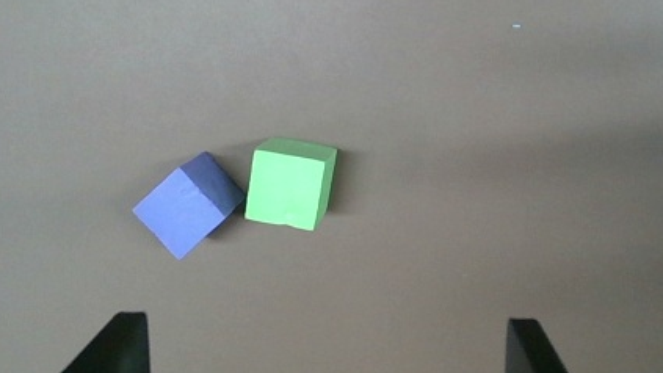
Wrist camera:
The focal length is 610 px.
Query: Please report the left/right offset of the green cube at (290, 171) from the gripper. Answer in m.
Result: left: 0.053
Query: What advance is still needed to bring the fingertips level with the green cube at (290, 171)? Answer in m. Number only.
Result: 0.334
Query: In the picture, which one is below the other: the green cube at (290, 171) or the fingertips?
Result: the fingertips
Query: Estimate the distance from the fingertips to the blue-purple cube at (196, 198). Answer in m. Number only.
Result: 0.370
